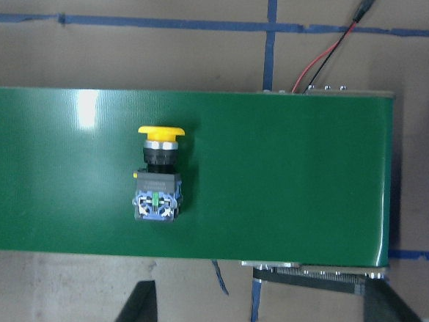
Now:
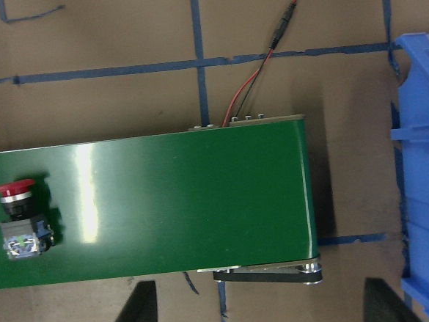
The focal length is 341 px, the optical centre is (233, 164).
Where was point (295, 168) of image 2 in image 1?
[377, 155]
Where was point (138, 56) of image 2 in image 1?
[201, 10]
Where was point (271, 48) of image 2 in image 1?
[355, 20]
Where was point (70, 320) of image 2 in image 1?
[75, 303]
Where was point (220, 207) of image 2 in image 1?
[281, 190]
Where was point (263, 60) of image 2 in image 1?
[343, 33]
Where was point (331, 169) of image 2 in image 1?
[404, 169]
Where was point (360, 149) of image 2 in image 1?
out of view
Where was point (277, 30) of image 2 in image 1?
[364, 2]
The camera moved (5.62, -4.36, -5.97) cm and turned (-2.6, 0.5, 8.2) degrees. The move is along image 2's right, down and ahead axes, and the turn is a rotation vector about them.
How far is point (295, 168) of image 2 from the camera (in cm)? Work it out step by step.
Match in image 1: (377, 155)
Lens distortion: small
Without the rotation = (377, 155) rotated by (2.6, -0.5, -8.2) degrees = (370, 119)
Shift in x = 370 - 295 = 75 px
Pixels from centre = 370 - 233 = 137 px
Depth = (focal length × move right - pixels from centre × move ahead) / shift = (341 × 5.62 - 137 × (-5.97)) / 75 = (1916.42 - (-817.89)) / 75 = 2734.31 / 75 = 36.5 cm
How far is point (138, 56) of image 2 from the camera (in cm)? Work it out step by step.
Match in image 1: (201, 10)
Lens distortion: small
Without the rotation = (201, 10) rotated by (2.6, -0.5, -8.2) degrees = (174, -3)
Shift in y = -3 - 56 = -59 px
Pixels from centre = -3 - 164 = -167 px
Depth = (focal length × move down - pixels from centre × move ahead) / shift = (341 × (-4.36) - (-167) × (-5.97)) / (-59) = (-1486.76 - 996.99) / (-59) = -2483.75 / (-59) = 42.1 cm
